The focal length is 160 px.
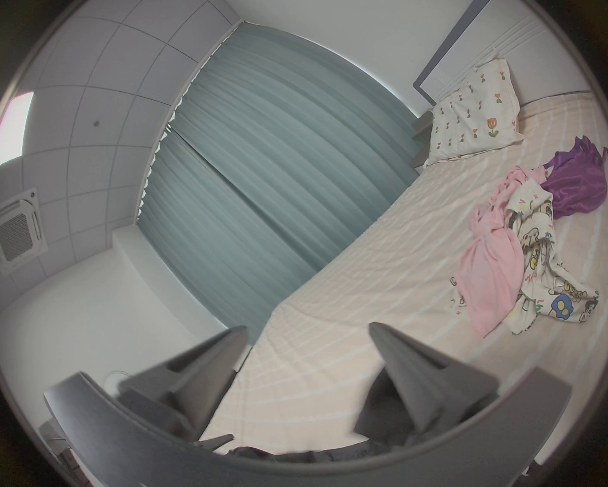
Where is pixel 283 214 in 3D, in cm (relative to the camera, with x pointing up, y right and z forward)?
(27.1, -18.7, 149.7)

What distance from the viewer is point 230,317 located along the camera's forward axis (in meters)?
2.075

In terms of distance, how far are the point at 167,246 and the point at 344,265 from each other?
2.442 m

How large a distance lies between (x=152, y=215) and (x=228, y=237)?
1.454m

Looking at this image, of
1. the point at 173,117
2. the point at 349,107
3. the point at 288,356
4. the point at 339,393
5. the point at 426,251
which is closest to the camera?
the point at 339,393

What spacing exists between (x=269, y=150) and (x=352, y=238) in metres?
1.083

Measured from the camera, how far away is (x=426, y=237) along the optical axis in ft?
1.543

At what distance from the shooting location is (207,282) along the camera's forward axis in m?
1.964

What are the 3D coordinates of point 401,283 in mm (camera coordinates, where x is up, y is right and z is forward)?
(-115, 287, 432)

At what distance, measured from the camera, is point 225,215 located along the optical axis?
162.1cm

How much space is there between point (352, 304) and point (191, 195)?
1989 mm

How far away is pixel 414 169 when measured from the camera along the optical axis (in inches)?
46.33

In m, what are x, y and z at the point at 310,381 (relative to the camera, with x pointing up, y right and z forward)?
(-0.403, 0.020, 0.397)

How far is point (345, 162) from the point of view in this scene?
4.124 ft

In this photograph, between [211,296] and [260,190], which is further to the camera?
[211,296]

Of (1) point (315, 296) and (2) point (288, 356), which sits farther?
(1) point (315, 296)

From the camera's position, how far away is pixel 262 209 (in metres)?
1.519

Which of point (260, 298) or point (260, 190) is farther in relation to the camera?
point (260, 298)

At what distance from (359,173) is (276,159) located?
73.3cm

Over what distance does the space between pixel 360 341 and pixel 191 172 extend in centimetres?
211.9

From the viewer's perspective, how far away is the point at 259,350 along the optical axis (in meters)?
0.880

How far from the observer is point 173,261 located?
2.004 m

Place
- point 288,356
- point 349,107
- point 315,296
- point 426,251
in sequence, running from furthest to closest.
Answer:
point 349,107, point 315,296, point 288,356, point 426,251
